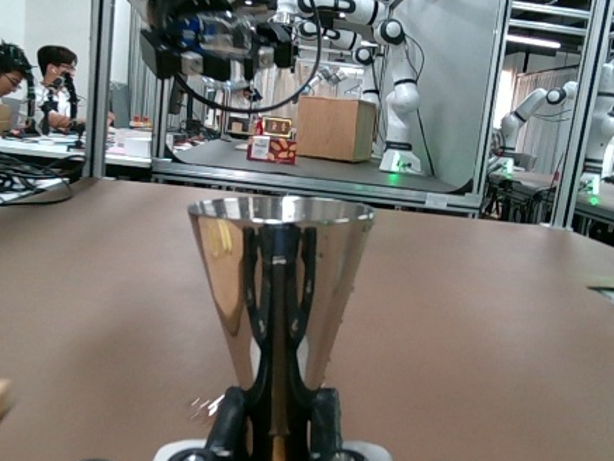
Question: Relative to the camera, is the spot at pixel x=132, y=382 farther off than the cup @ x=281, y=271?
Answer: yes

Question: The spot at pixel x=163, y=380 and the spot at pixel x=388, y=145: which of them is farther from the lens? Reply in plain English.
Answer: The spot at pixel x=388, y=145, it's more distant.

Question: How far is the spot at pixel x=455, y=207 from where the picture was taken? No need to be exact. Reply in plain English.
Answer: Approximately 197 centimetres.

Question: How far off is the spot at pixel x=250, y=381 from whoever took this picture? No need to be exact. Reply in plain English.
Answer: Looks like 12 centimetres.

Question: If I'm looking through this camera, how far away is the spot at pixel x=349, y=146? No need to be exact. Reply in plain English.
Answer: 283 centimetres.

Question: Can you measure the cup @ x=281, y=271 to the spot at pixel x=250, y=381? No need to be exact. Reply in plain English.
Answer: It's about 3 centimetres.

